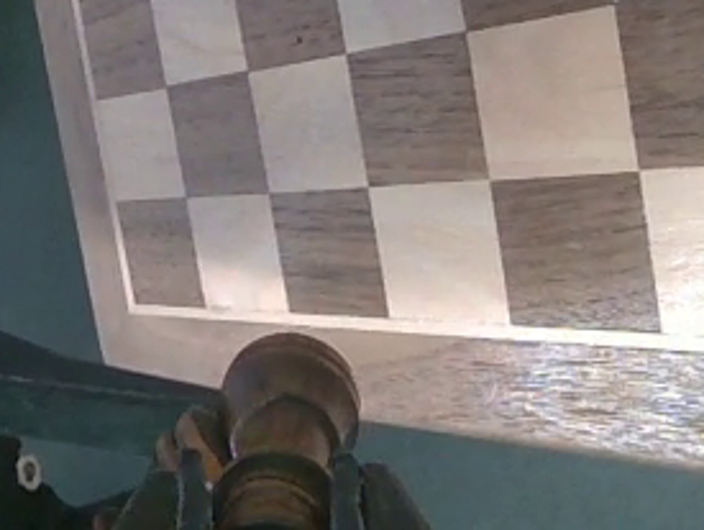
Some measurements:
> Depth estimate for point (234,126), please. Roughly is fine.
Around 243 mm
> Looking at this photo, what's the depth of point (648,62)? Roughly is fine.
Around 176 mm
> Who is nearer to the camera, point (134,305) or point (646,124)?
Point (646,124)
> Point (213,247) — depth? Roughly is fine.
Around 259 mm
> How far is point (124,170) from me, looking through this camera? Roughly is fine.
Around 274 mm
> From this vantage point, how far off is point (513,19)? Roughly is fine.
Around 190 mm
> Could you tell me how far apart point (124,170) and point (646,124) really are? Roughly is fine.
Around 149 mm
